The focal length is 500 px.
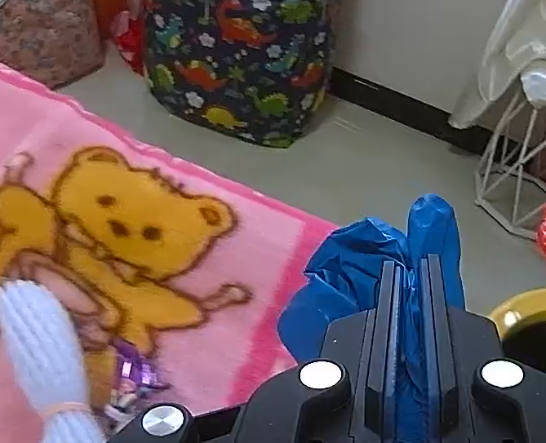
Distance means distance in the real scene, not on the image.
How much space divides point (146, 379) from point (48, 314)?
0.211 feet

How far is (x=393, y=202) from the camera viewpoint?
1.273 meters

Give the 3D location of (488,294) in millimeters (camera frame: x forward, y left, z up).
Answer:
(1085, -490, -178)

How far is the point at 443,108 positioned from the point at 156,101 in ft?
2.847

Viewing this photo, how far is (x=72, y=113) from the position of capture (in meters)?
0.444

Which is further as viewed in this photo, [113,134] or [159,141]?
[159,141]

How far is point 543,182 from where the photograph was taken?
4.554 feet

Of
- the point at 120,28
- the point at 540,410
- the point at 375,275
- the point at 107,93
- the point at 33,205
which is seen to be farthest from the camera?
the point at 120,28

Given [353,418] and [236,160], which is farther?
[236,160]

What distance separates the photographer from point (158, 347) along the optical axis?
0.312 m

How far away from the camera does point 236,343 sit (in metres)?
0.326

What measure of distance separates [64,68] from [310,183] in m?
0.780

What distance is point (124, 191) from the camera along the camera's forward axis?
0.387 m

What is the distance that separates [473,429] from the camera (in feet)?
0.229

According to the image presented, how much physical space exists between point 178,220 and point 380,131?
121.5 centimetres

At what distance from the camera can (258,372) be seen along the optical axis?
313 millimetres

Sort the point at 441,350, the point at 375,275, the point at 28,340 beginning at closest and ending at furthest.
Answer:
the point at 441,350
the point at 375,275
the point at 28,340

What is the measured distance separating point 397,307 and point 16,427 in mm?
247

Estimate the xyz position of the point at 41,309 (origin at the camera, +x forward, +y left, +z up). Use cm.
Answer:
(25.5, 13.1, -5.0)

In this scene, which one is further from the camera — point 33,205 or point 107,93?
point 107,93

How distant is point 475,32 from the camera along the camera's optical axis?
127.4 cm

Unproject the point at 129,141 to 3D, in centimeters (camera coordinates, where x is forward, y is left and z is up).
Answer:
(45.7, 13.7, 7.0)

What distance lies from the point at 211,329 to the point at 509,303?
0.219 m
